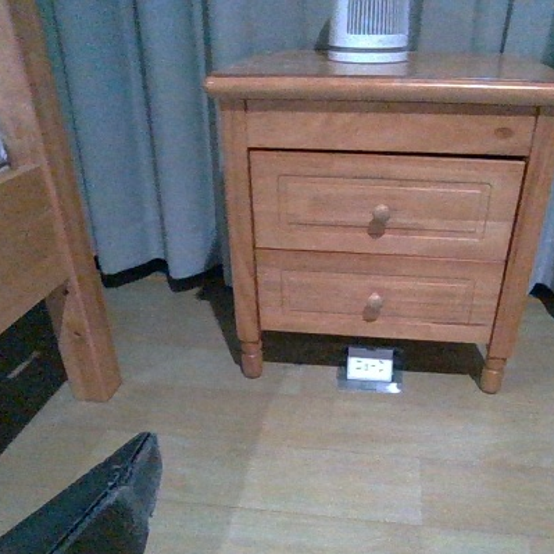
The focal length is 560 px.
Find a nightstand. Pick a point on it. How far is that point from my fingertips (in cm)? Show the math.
Where the fingertips would meet: pixel (377, 458), depth ≈ 10.2 cm
Nightstand: pixel (386, 186), depth ≈ 76.4 cm
Forward = object depth − fingertip depth = 76.4 − 10.2 = 66.2 cm
Right of the fingertips ≈ 7.1 cm
Down from the fingertips ≈ -23.4 cm
Distance = √(forward² + right² + down²) = √(66.2² + 7.1² + (-23.4)²) = 70.6 cm
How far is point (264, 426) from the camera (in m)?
0.87
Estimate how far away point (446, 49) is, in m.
0.93
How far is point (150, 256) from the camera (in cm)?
124.6
